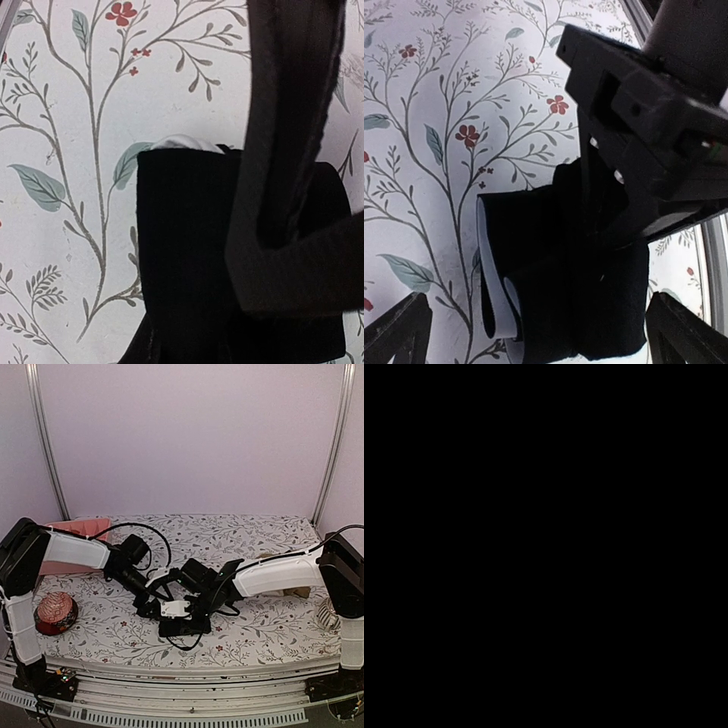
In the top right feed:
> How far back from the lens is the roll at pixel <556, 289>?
It's 11.9 cm away.
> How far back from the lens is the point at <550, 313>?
It's 11.3 cm away.
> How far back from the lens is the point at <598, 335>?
It's 11.1 cm away.
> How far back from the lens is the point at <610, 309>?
It's 11.2 cm away.
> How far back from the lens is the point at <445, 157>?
It's 14.8 cm away.
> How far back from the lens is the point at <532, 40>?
It's 21.2 cm away.
